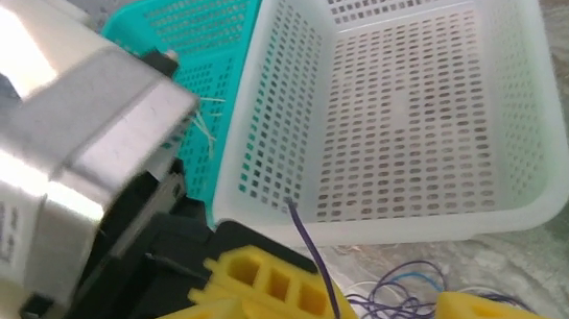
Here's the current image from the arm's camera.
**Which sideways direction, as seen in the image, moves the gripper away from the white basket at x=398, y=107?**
Left

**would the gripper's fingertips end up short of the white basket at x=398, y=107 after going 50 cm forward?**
No

